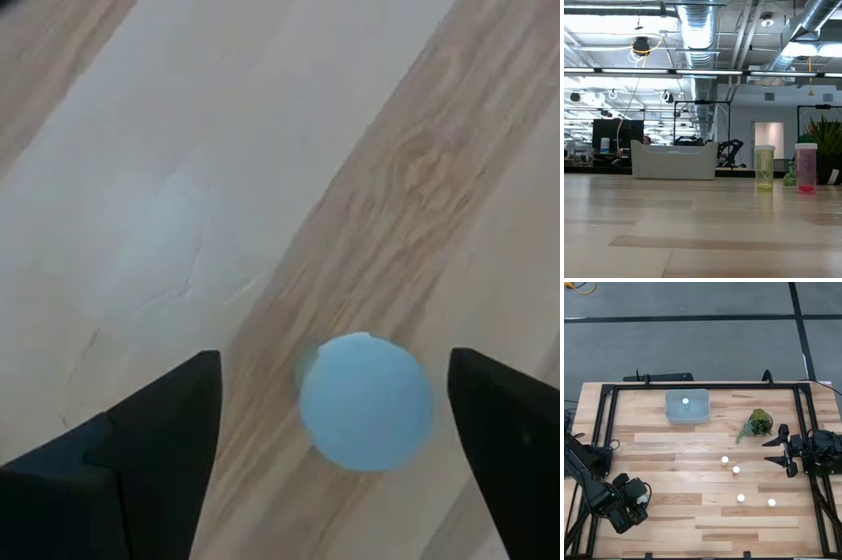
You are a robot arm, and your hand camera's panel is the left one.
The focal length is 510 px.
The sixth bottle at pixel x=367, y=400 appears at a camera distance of 0.11 m.
